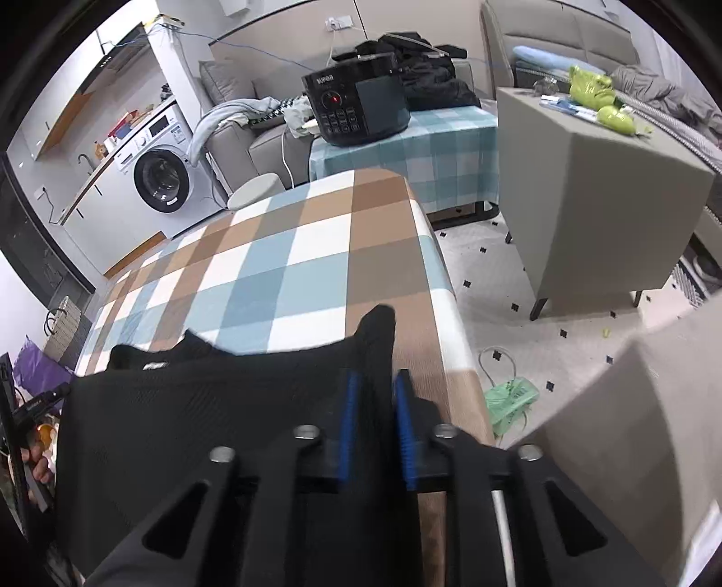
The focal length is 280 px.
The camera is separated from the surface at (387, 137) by twenty-six inches.
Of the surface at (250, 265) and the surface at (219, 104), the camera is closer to the surface at (250, 265).
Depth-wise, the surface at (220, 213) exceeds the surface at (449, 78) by thirty-three inches.
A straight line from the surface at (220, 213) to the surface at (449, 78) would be sixty-three inches long.
